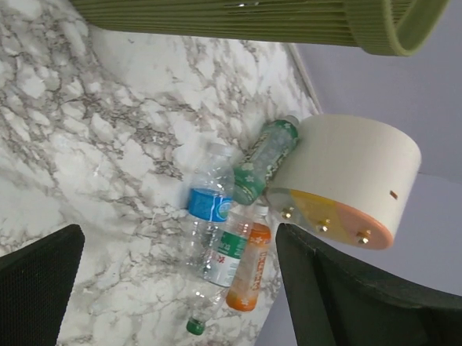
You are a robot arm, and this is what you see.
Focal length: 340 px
depth of the blue-capped bottle at pixel (212, 187)
Measure in centimetres. Leave out the unit.
Answer:
53.5
Set the gripper width for the blue-capped bottle at pixel (212, 187): how wide is it (centimetres)? Leave out the unit.
Answer:
6.5
Tell me how far into the scene the cream cylinder sits, measured from the camera. Measure in centimetres. Leave out the unit.
Answer:
56.0
For this image, determine the depth of the green bottle at pixel (255, 169). Measure in centimetres. Leave out the unit.
Answer:
58.4
